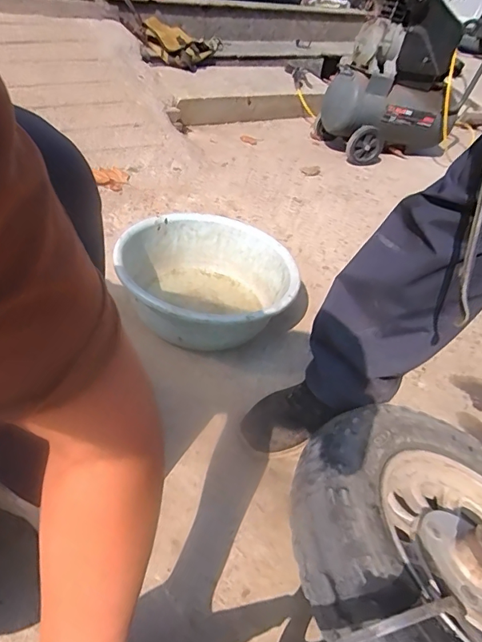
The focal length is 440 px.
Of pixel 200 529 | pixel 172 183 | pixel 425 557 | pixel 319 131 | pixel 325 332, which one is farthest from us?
pixel 319 131

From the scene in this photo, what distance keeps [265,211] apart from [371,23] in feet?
2.342

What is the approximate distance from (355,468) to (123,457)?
1.153ft

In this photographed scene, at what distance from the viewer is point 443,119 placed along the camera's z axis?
1.700 m

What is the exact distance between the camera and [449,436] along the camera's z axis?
2.195 ft

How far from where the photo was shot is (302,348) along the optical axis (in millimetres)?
905

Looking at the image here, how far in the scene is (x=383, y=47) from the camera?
1.498 meters

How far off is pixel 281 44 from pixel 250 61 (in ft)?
0.869

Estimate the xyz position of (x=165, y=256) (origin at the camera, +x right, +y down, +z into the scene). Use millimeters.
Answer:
(-178, -150, 994)

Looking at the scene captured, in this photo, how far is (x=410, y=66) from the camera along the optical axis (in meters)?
1.524

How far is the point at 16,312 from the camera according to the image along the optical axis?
0.174 metres

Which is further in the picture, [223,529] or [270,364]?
[270,364]

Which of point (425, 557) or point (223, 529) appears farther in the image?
point (223, 529)

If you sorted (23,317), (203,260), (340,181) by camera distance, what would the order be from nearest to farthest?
(23,317) → (203,260) → (340,181)

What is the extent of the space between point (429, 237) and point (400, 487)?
0.327 metres

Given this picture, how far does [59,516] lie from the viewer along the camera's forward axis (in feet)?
0.845

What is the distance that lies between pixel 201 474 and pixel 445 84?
5.290ft

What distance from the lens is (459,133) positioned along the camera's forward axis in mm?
2037

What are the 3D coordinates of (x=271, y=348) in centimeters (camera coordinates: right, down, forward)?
(5.7, 5.5, 90.7)

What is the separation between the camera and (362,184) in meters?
1.589

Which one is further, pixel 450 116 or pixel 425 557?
pixel 450 116

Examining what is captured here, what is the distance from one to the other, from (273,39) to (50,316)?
2.547 metres

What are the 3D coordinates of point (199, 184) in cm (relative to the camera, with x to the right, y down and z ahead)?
(-14.0, -44.8, 141.3)
